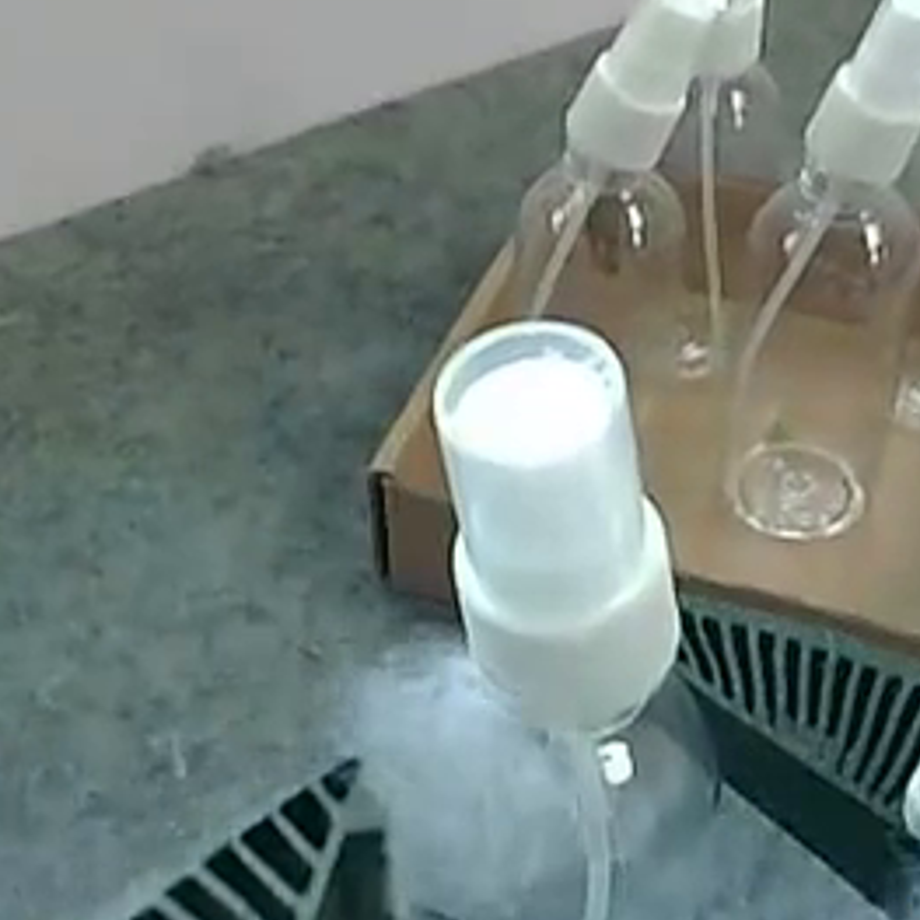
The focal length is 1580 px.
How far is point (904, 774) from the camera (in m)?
0.184
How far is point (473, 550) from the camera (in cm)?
15.6
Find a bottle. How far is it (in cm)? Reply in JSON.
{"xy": [788, 411], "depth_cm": 46.2}
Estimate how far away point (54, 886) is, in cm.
36.1
